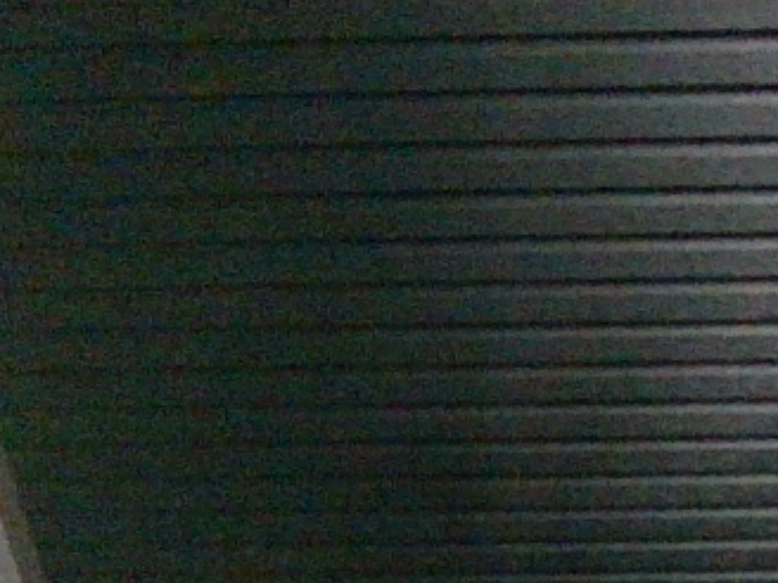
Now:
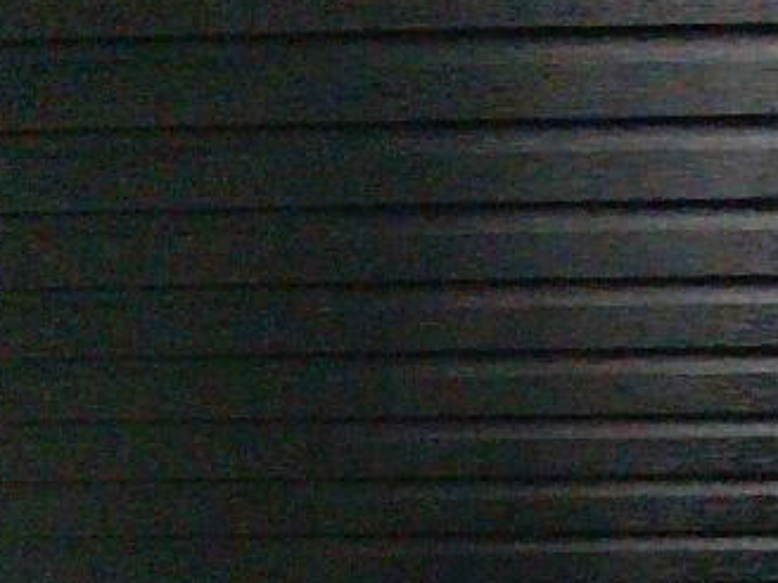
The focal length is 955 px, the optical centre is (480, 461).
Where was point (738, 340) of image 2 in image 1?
[652, 224]
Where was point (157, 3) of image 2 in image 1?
[296, 13]
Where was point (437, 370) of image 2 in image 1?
[460, 246]
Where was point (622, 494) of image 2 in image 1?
[581, 332]
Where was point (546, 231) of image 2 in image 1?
[529, 152]
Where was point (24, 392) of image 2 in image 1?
[194, 262]
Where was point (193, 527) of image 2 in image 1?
[297, 358]
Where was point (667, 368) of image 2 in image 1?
[607, 244]
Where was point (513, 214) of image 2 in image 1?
[508, 142]
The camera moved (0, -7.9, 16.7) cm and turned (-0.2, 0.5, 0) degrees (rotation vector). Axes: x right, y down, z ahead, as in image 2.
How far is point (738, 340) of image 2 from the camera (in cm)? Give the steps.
Same point in image 1: (652, 224)
Lens distortion: small
Corrected for the turn = (652, 224) rotated by (0.2, -0.5, 0) degrees = (644, 221)
Shift in y = 221 - 340 = -119 px
Pixels from centre = 221 - 461 = -240 px
Depth = (focal length × move down - pixels from centre × move ahead) / shift = (955 × (-7.9) - (-240) × 16.7) / (-119) = (-7544.5 - (-4008)) / (-119) = -3536.5 / (-119) = 29.7 cm
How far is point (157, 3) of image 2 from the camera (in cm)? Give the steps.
Same point in image 1: (296, 13)
Lens distortion: small
Corrected for the turn = (296, 13) rotated by (0.2, -0.5, 0) degrees = (287, 8)
Shift in x = 287 - 157 = 130 px
Pixels from centre = 287 - 480 = -193 px
Depth = (focal length × move right - pixels from centre × move ahead) / shift = (955 × 0 - (-193) × 16.7) / 130 = (0 - (-3223.1)) / 130 = 3223.1 / 130 = 24.8 cm
